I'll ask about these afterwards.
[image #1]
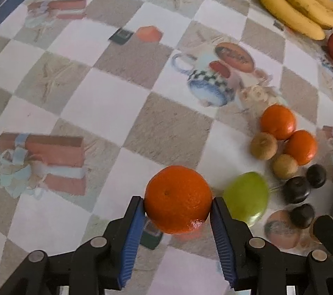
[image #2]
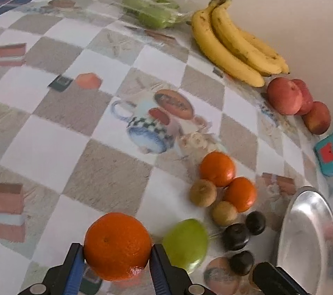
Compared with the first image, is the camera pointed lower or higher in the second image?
Higher
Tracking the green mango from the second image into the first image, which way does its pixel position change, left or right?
Right
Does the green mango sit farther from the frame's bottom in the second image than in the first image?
No
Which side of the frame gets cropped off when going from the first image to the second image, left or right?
Left
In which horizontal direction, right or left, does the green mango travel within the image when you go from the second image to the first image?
Right
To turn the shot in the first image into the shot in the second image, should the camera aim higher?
Yes
